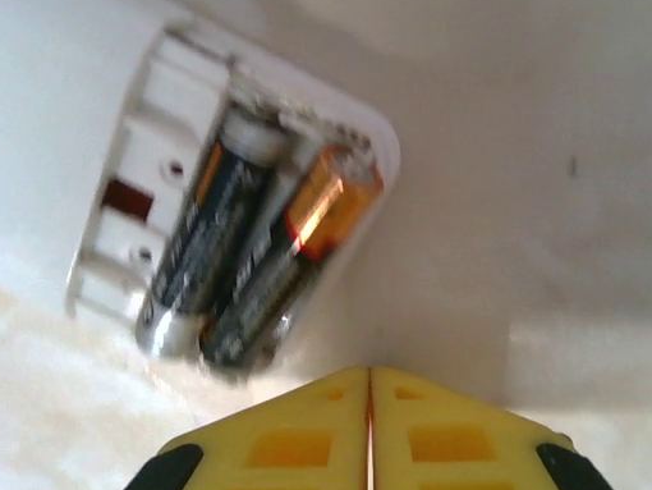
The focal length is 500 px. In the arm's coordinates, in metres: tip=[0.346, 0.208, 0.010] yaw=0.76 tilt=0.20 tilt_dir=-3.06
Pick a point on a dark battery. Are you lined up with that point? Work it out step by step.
Dark battery: at (247, 150)
Spot straight below the gripper: (373, 383)
Offset right in the picture ≈ -0.015 m
Offset up in the picture ≈ 0.048 m
Picture right, in the arm's axes = (cos(yaw), sin(yaw)) = (cos(0.76), sin(0.76)) = (0.725, 0.689)
Picture up, in the arm's axes = (-sin(yaw), cos(yaw)) = (-0.689, 0.725)
Move = offset right × picture right + offset up × picture up = -0.015 × (0.725, 0.689) + 0.048 × (-0.689, 0.725) = (-0.044, 0.024) m
New position = tip + move = (0.346, 0.208) + (-0.044, 0.024) = (0.302, 0.232) m
Length of the move = √((-0.044)² + 0.024²) = 0.050 m
Lined up (within 0.02 m)? 0.050 ≥ 0.02, so no
